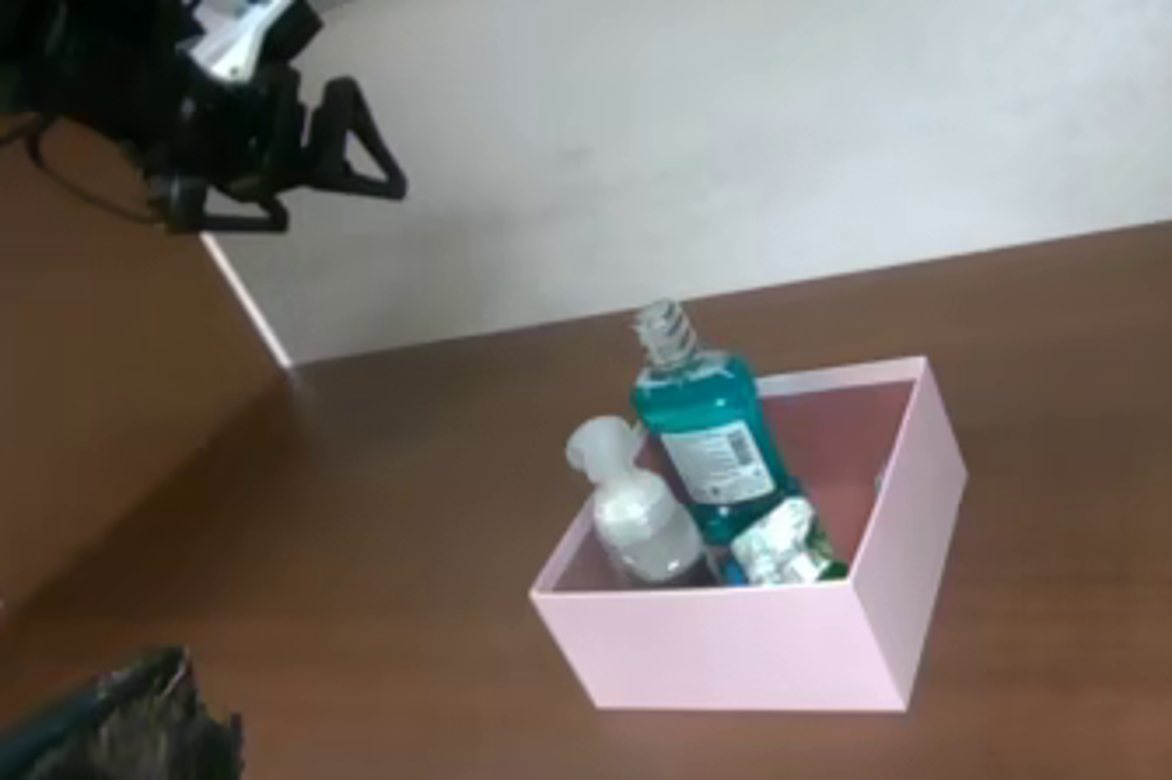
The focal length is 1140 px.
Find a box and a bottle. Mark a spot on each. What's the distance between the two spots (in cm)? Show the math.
Box: pixel (704, 645), depth: about 59.2 cm
Bottle: pixel (641, 522), depth: about 59.8 cm
Offset across the image: about 7.1 cm
Depth offset = 59.8 - 59.2 = 0.6 cm
Total distance = sqrt(offset across the image^2 + depth offset^2) = sqrt(7.1^2 + 0.6^2) = 7.1 cm
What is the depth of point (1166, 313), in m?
0.804
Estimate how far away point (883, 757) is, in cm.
55.3
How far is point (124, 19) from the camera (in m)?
0.555
